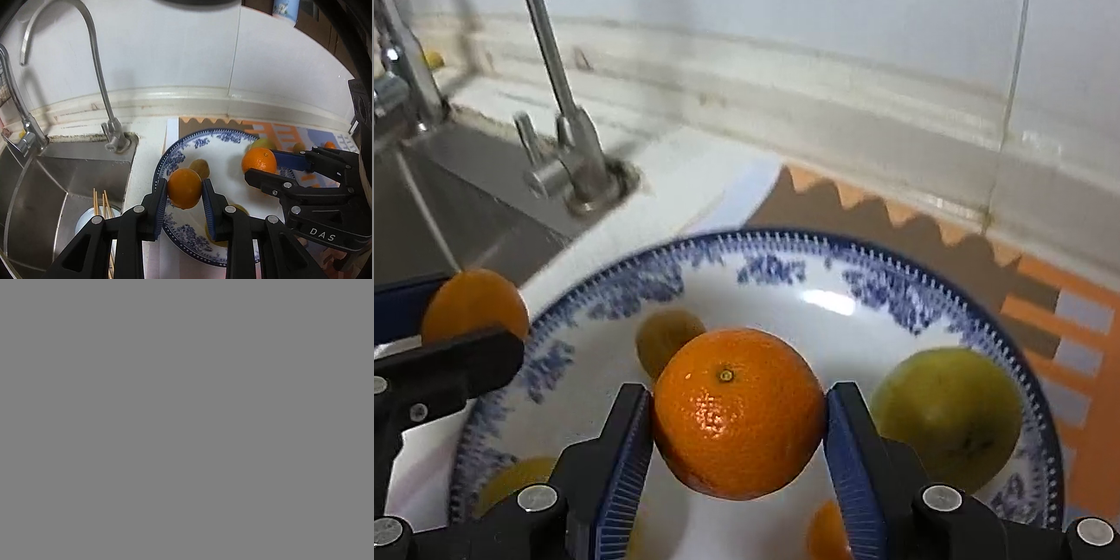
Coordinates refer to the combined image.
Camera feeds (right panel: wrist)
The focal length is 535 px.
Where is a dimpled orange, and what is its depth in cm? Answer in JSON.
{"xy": [737, 412], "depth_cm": 10.7}
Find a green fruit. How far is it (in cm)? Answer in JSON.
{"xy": [947, 412], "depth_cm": 13.9}
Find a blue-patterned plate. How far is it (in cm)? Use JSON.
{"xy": [921, 283], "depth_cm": 21.4}
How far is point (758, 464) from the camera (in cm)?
10.6
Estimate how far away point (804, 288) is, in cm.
22.7
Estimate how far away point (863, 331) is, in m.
0.209
